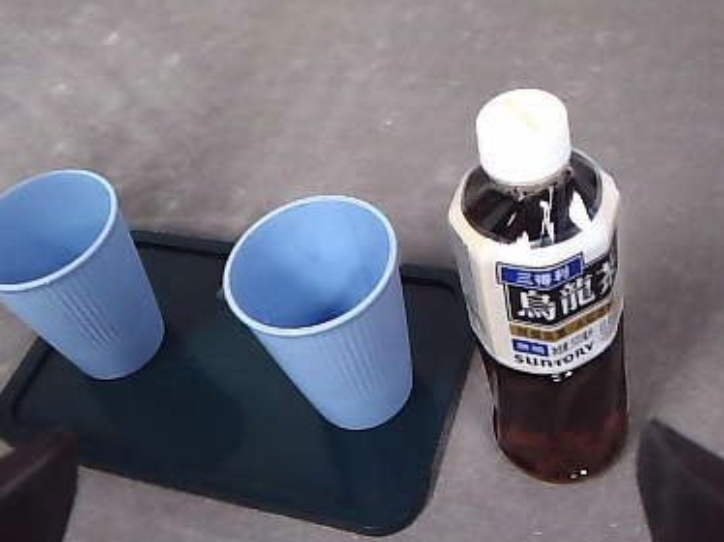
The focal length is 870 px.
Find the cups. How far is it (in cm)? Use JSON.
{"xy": [64, 275], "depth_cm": 43.6}
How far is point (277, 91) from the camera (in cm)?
66.2
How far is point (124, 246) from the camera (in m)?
0.470
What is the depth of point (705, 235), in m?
0.494
